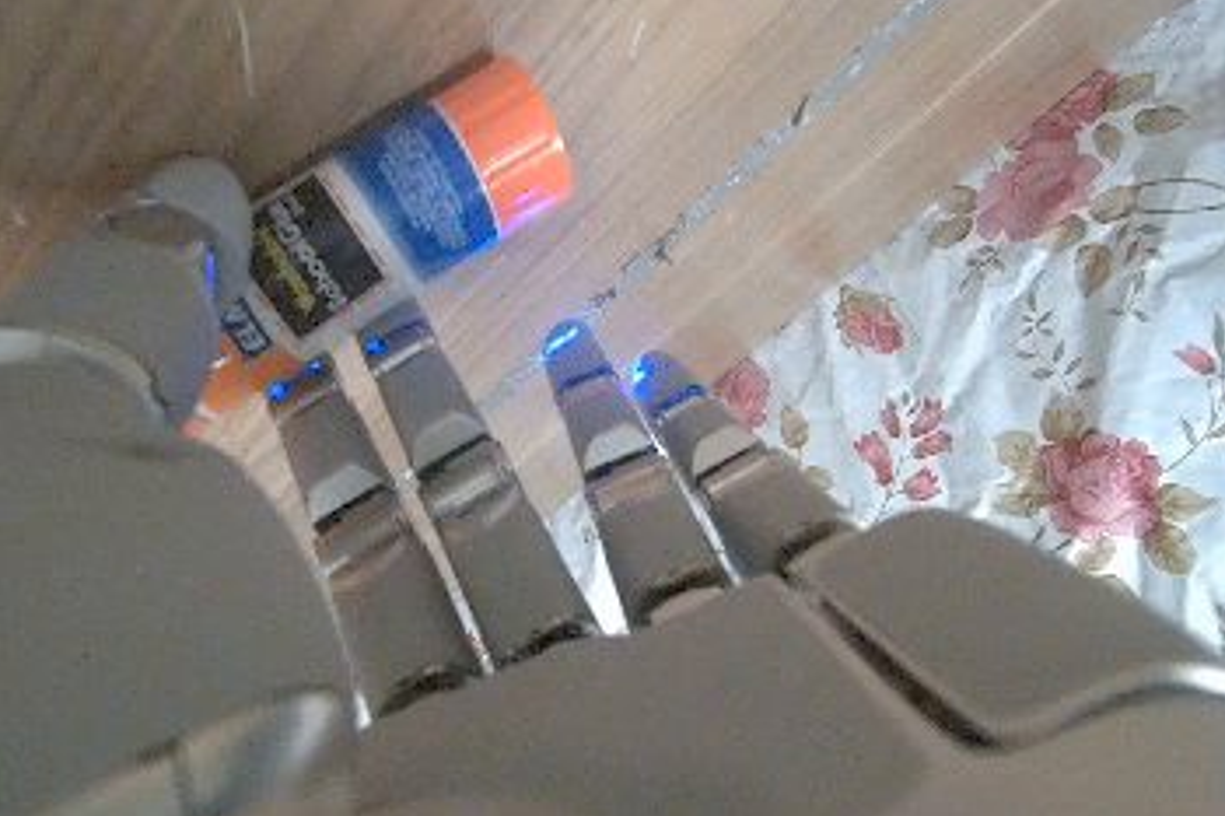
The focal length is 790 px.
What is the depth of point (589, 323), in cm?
29.8
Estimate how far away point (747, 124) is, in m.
0.24
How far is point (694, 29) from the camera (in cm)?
18.0
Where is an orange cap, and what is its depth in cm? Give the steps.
Position in the image: (498, 113)
Edge pixels: (474, 159), (553, 121)
Apparent size = √((553 - 474)² + (159 - 121)²) = 88 px
Actual size ≈ 1.5 cm
Depth = focal length × actual size / apparent size = 790 × 1.5 / 88 = 13.5 cm
